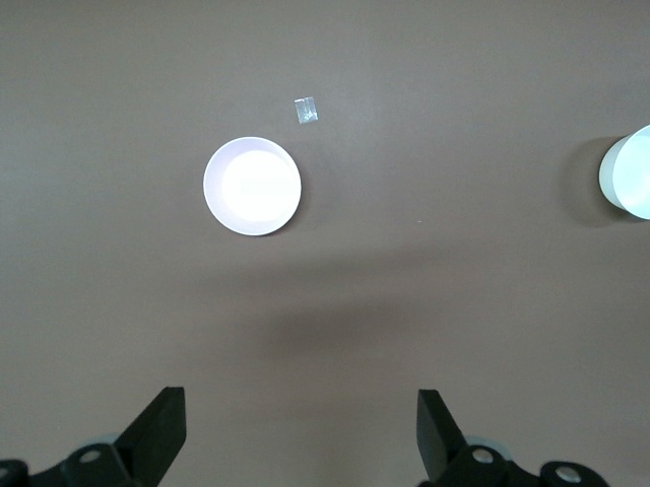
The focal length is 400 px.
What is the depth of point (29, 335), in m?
0.56
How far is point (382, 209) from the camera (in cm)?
52.7
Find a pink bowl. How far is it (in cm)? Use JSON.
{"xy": [252, 187], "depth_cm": 51.9}
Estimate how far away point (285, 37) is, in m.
0.49
